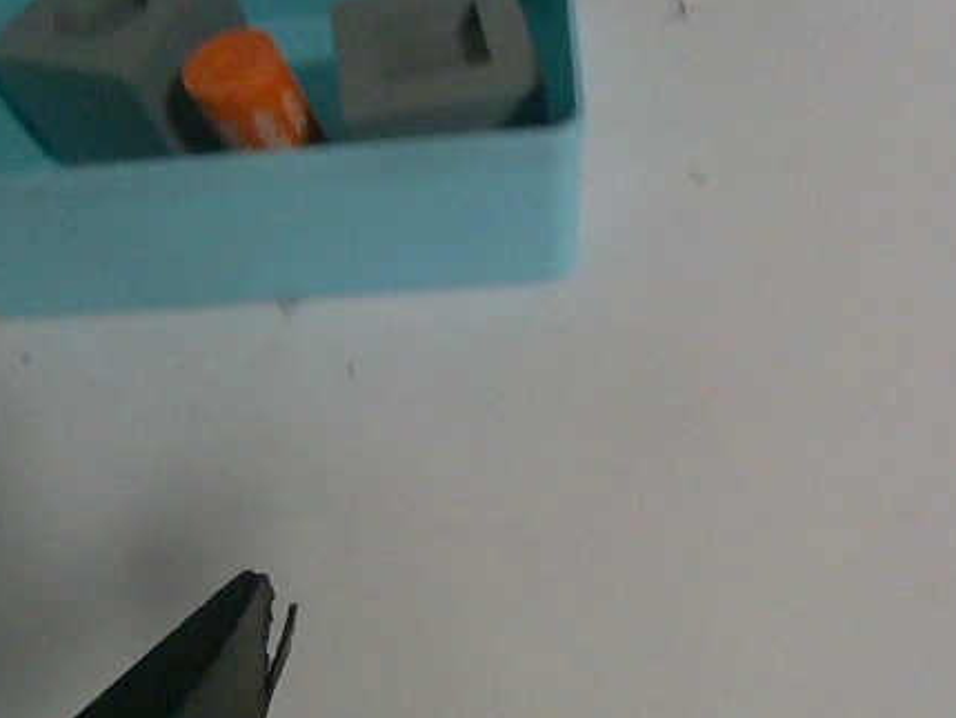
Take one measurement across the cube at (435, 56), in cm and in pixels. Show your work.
True span ≈ 8.8 cm
Endpoints: (338, 74), (531, 40)
Span in the image = sqrt((531 - 338)^2 + (74 - 40)^2) = 196 px
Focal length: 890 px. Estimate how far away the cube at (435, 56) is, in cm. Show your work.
Distance = focal length * true span / span in the image = 890 * 8.8 / 196 = 40.0 cm
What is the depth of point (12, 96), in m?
0.472
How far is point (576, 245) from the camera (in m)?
0.412
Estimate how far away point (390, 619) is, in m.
0.352
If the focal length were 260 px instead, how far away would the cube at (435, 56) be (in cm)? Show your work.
Distance = focal length * true span / span in the image = 260 * 8.8 / 196 = 11.7 cm
